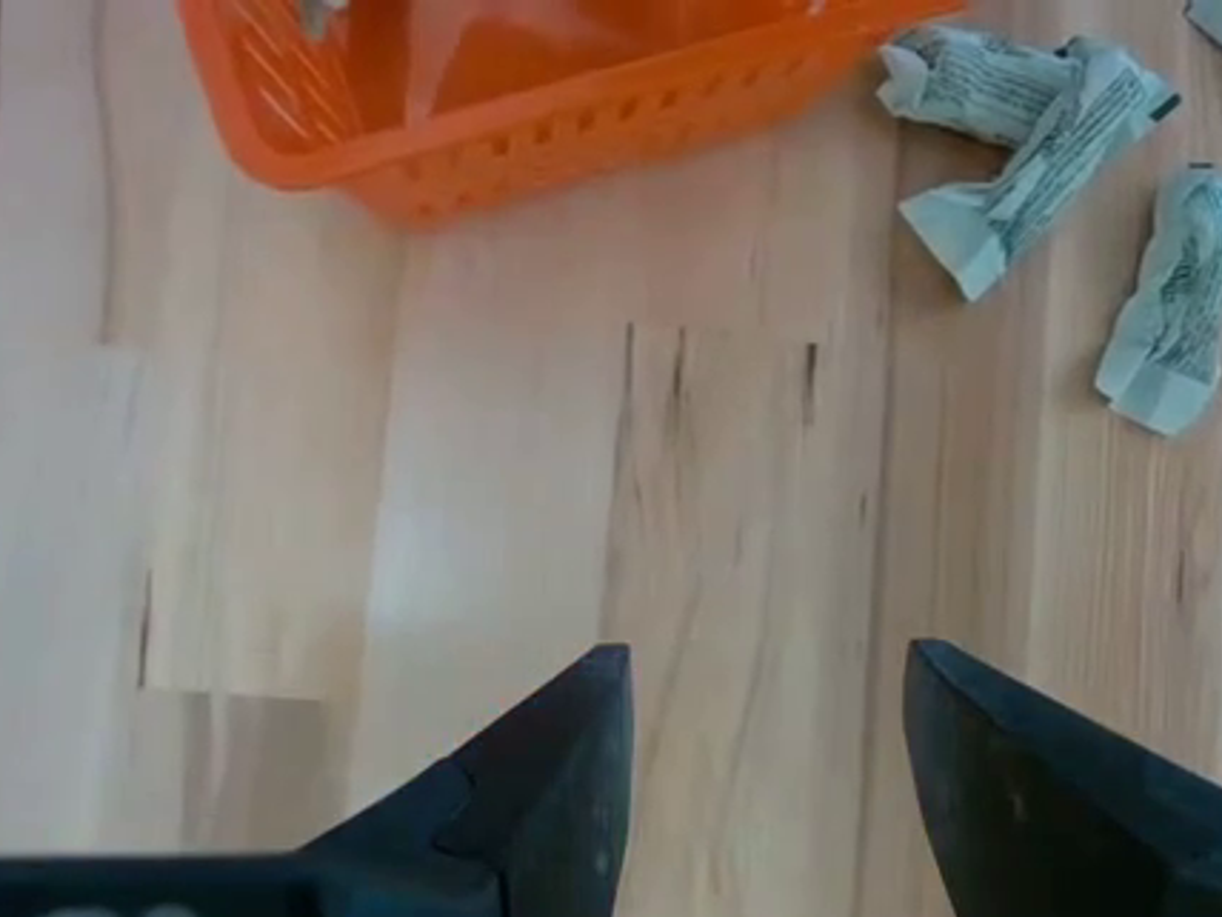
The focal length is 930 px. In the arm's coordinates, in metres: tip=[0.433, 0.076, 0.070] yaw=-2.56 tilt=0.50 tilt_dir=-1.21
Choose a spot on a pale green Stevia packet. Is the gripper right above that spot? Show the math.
Pale green Stevia packet: pixel (977, 218)
Going straight down, the gripper lands at: (705, 675)
Gap right in the picture ≈ 0.053 m
Gap up in the picture ≈ 0.088 m
Picture right, in the arm's axes = (cos(yaw), sin(yaw)) = (cos(-2.56), sin(-2.56)) = (-0.836, -0.549)
Picture up, in the arm's axes = (-sin(yaw), cos(yaw)) = (0.549, -0.836)
Move = gap right × picture right + gap up × picture up = 0.053 × (-0.836, -0.549) + 0.088 × (0.549, -0.836) = (0.004, -0.103) m
Goal = tip + move = (0.433, 0.076) + (0.004, -0.103) = (0.437, -0.027) m
Length of the move = √(0.004² + (-0.103)²) = 0.103 m
Lined up (within 0.02 m)? 0.103 ≥ 0.02, so no
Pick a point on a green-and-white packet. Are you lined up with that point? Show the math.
Green-and-white packet: pixel (1160, 361)
Going straight down, the gripper lands at: (705, 675)
Gap right in the picture ≈ 0.094 m
Gap up in the picture ≈ 0.064 m
Picture right, in the arm's axes = (cos(yaw), sin(yaw)) = (cos(-2.56), sin(-2.56)) = (-0.836, -0.549)
Picture up, in the arm's axes = (-sin(yaw), cos(yaw)) = (0.549, -0.836)
Move = gap right × picture right + gap up × picture up = 0.094 × (-0.836, -0.549) + 0.064 × (0.549, -0.836) = (-0.043, -0.105) m
Goal = tip + move = (0.433, 0.076) + (-0.043, -0.105) = (0.390, -0.029) m
Length of the move = √((-0.043)² + (-0.105)²) = 0.113 m
Lined up (within 0.02 m)? 0.113 ≥ 0.02, so no
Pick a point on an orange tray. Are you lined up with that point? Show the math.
Orange tray: pixel (558, 104)
Going straight down, the gripper lands at: (705, 675)
Gap right in the picture ≈ -0.027 m
Gap up in the picture ≈ 0.079 m
Picture right, in the arm's axes = (cos(yaw), sin(yaw)) = (cos(-2.56), sin(-2.56)) = (-0.836, -0.549)
Picture up, in the arm's axes = (-sin(yaw), cos(yaw)) = (0.549, -0.836)
Move = gap right × picture right + gap up × picture up = -0.027 × (-0.836, -0.549) + 0.079 × (0.549, -0.836) = (0.066, -0.051) m
Goal = tip + move = (0.433, 0.076) + (0.066, -0.051) = (0.499, 0.025) m
Length of the move = √(0.066² + (-0.051)²) = 0.083 m
Lined up (within 0.02 m)? 0.083 ≥ 0.02, so no
